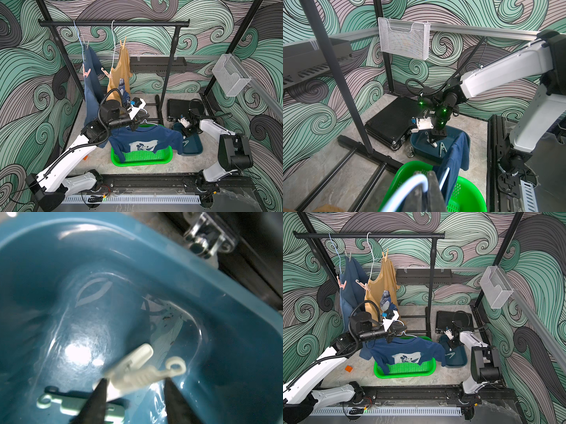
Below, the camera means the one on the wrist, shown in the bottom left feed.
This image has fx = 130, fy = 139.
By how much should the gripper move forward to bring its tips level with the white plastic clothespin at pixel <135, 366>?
2.4 centimeters forward.
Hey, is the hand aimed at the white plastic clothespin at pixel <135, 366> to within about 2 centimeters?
Yes
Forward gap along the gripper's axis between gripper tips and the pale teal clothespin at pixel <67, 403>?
Estimated 1.0 centimeters.
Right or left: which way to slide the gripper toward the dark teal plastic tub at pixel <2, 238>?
That's left.
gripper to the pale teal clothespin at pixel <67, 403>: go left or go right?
Pretty sure it's left.
